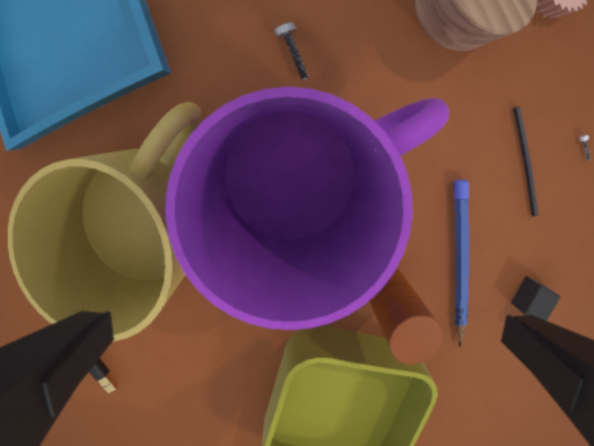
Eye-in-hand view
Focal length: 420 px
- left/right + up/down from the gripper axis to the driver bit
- 14.3 centimetres to the right, then 4.1 centimetres up.
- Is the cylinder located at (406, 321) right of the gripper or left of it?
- Right.
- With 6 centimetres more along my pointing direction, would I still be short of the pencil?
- Yes.
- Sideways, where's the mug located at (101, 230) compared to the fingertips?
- 11.9 centimetres to the left.
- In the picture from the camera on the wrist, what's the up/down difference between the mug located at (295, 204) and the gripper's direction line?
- 1.3 centimetres up.
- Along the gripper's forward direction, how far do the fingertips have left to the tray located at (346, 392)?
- 14.1 centimetres.
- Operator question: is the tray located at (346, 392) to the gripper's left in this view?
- No.
